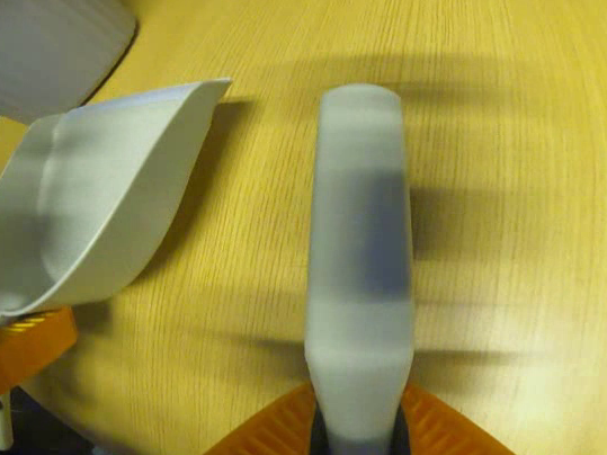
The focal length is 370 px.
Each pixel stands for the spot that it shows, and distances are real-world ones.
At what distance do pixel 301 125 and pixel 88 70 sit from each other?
21.3 cm

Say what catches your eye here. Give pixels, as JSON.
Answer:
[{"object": "small grey broom", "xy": [359, 253]}, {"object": "bin", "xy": [16, 38]}]

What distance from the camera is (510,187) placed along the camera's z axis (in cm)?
13.9

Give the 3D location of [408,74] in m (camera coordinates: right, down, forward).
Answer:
(0.052, -0.092, 0.167)

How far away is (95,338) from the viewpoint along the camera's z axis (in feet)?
0.672

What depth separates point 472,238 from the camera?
141mm

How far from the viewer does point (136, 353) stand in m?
0.190

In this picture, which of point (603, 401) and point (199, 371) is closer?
point (603, 401)

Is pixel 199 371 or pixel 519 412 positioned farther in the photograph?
pixel 199 371

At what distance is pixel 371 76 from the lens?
17.3 cm

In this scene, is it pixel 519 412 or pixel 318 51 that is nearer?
pixel 519 412

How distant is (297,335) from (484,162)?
4.88 inches

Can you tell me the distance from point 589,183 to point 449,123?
2.96 inches

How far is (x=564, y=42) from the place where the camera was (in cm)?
14.3

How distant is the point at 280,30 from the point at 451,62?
0.109m

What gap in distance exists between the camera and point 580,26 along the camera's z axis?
0.141 metres

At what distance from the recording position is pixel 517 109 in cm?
14.6

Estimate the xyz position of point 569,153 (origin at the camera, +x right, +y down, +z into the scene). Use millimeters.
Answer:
(123, -43, 132)
